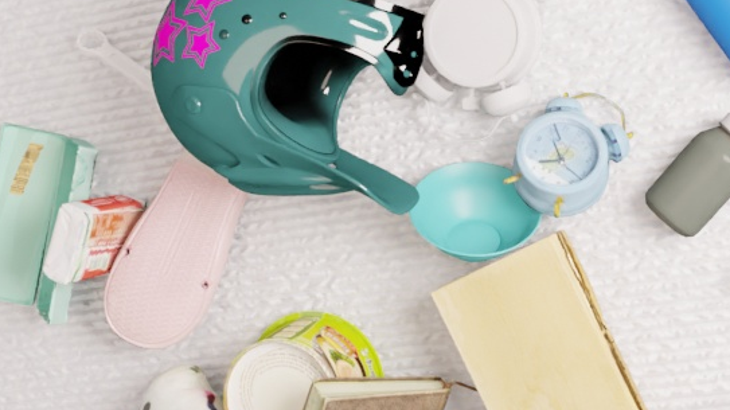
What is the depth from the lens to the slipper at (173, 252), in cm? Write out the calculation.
Opposite edges: (223, 177), (129, 344)
Physical size across the view ≈ 18.9 cm
Apparent size = √((223 - 129)² + (344 - 177)²) = 192 px
Focal length ≈ 1230 px
Depth = focal length · physical size / apparent size = 1230 · 18.9 / 192 = 121.1 cm
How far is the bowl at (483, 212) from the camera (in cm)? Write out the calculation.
Opposite edges: (409, 214), (541, 214)
Physical size across the view ≈ 12.2 cm
Apparent size = 541 - 409 = 132 px
Depth = focal length · physical size / apparent size = 1230 · 12.2 / 132 = 113.7 cm
